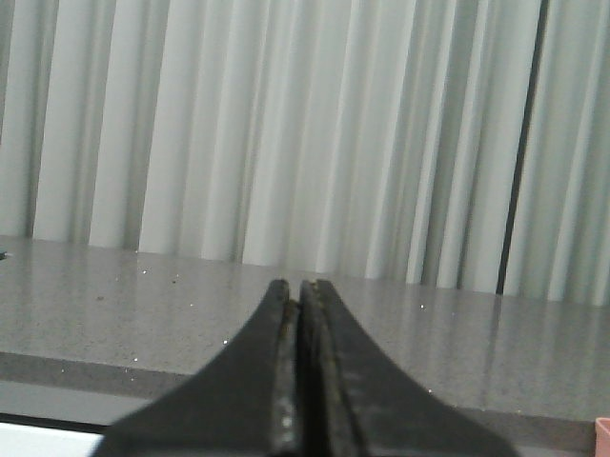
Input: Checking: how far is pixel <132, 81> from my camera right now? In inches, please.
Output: roughly 48.1 in
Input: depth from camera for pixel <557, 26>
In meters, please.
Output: roughly 1.173 m
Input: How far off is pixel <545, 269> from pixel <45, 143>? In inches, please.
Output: roughly 53.2 in
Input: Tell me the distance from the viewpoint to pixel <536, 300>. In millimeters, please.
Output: roughly 1191 mm
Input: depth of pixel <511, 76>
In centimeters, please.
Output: roughly 118.2 cm
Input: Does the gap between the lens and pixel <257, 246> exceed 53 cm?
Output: yes
